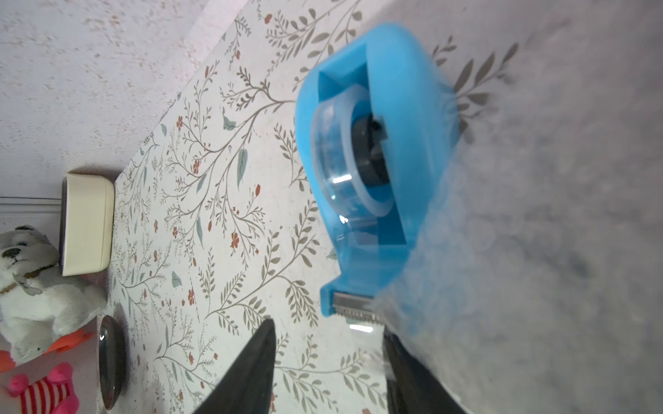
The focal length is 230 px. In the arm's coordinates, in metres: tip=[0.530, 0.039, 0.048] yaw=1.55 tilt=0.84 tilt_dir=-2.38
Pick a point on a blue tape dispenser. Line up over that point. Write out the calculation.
Blue tape dispenser: at (376, 115)
Spot straight below the gripper: (368, 312)
Error right in the image ≈ 0.028 m
Error up in the image ≈ 0.074 m
Image right, in the arm's axes = (cos(yaw), sin(yaw)) = (cos(1.55), sin(1.55)) = (0.021, 1.000)
Image up, in the arm's axes = (-sin(yaw), cos(yaw)) = (-1.000, 0.021)
Move = error right * image right + error up * image up = 0.028 * (0.021, 1.000) + 0.074 * (-1.000, 0.021) = (-0.073, 0.030) m
Target = tip + move = (0.530, 0.039) + (-0.073, 0.030) = (0.457, 0.069) m
Distance to move = sqrt((-0.073)^2 + 0.030^2) = 0.079 m
Already lined up (within 0.02 m)? 0.079 >= 0.02, so no
